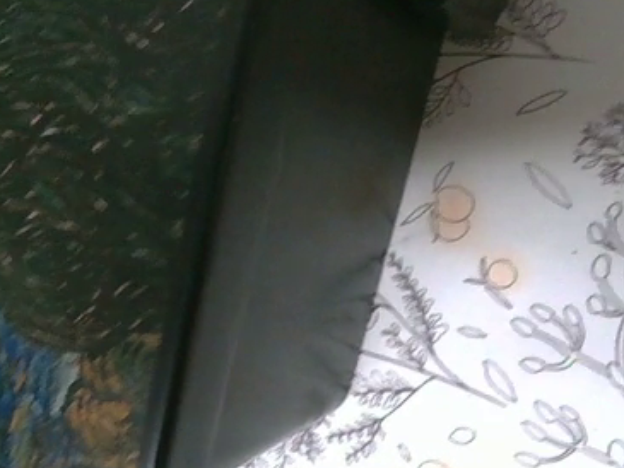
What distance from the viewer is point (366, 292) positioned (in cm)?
17.0

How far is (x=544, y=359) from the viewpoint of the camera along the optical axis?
158 mm

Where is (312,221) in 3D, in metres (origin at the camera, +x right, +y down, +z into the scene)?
(0.000, -0.002, 0.127)

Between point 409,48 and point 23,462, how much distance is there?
11.3 cm

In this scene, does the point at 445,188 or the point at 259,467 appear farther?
the point at 259,467

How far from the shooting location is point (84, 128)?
0.106 meters

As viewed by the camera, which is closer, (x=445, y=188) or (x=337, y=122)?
(x=337, y=122)

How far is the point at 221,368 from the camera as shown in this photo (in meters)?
0.109

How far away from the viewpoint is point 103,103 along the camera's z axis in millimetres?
104

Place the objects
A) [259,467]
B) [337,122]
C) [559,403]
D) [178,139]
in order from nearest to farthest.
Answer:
[178,139] → [337,122] → [559,403] → [259,467]

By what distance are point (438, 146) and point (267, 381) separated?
0.244ft

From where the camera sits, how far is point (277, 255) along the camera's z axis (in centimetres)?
11.9

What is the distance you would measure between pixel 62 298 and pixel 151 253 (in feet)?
0.069

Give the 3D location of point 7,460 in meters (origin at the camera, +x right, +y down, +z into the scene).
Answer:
(-0.056, 0.042, 0.117)

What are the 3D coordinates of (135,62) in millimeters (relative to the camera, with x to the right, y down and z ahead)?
(-26, -26, 100)

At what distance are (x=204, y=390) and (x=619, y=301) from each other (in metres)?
0.097

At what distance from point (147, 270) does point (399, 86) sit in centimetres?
7.4

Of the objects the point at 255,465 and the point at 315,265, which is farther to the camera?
the point at 255,465

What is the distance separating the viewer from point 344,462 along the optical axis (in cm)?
18.1

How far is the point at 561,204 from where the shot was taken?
0.156 meters

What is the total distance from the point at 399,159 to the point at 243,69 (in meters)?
0.075

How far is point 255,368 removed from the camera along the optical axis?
0.408 feet

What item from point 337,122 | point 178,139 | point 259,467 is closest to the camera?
point 178,139
